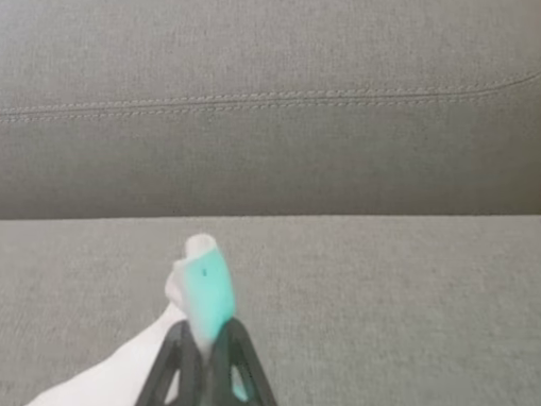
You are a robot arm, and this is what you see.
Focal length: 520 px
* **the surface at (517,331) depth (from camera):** 0.223 metres.
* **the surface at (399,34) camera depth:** 0.420 metres.
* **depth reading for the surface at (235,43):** 0.429 metres.
